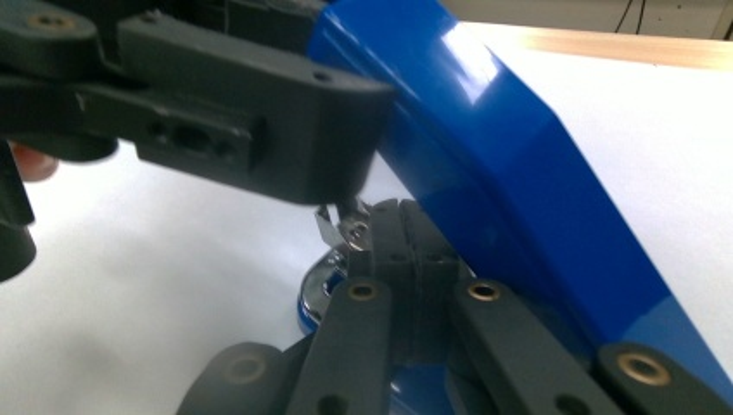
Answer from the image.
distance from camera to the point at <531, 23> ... 48.4 inches.
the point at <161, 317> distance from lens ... 6.1 inches.
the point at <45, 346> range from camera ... 6.0 inches.
